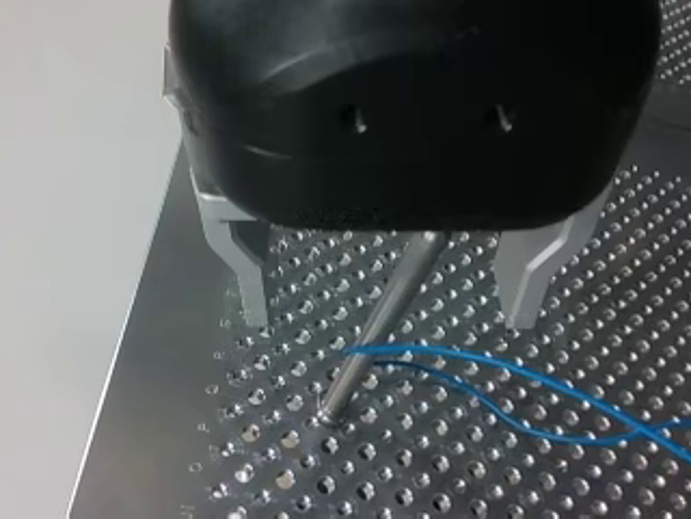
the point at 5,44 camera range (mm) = 444
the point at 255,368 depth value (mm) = 345
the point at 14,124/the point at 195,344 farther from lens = point at 14,124
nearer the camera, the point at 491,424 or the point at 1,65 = point at 491,424
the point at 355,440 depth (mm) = 336
